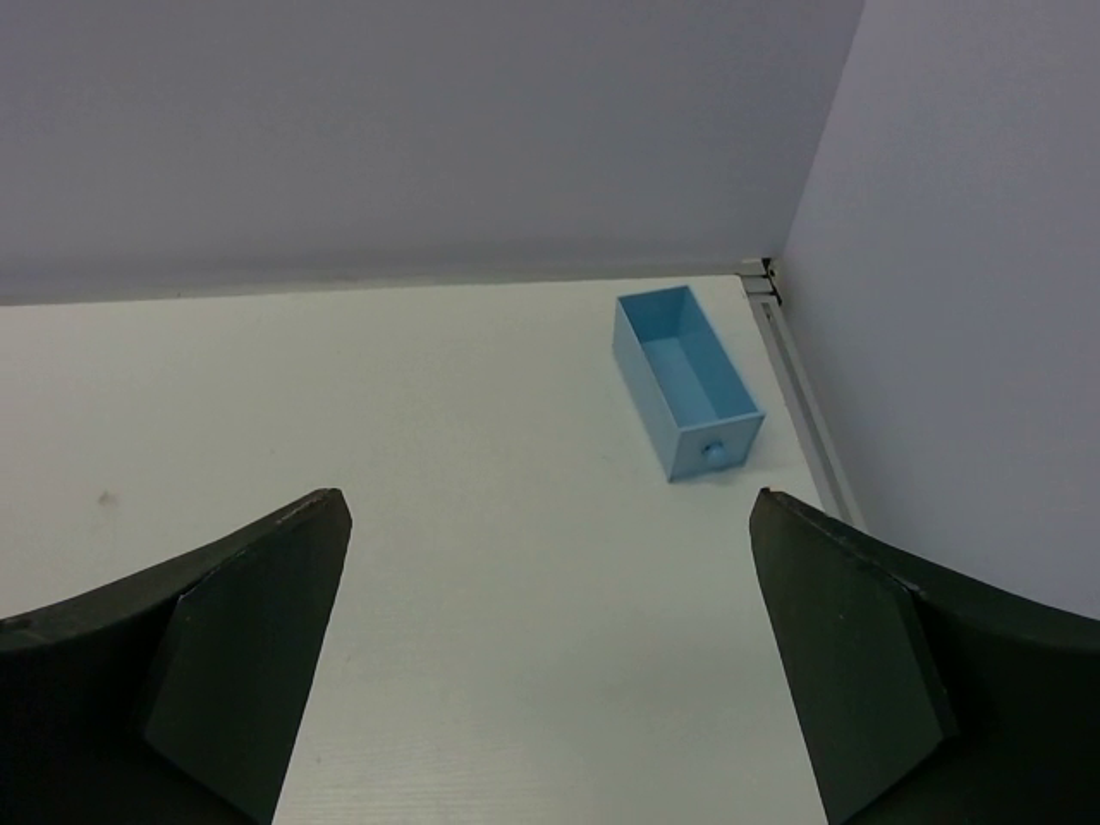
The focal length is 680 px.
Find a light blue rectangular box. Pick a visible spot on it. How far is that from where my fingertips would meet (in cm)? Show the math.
Where the fingertips would meet: at (544, 504), depth: about 14.9 cm
Light blue rectangular box: at (690, 387), depth: about 63.7 cm
Forward = object depth - fingertip depth = 63.7 - 14.9 = 48.8 cm
Right of the fingertips: about 13.7 cm
Down from the fingertips: about -4.2 cm
Straight-line distance = sqrt(forward^2 + right^2 + down^2) = sqrt(48.8^2 + 13.7^2 + (-4.2)^2) = 50.9 cm
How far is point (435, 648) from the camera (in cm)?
49.7
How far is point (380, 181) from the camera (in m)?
0.680
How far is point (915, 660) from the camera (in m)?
0.080
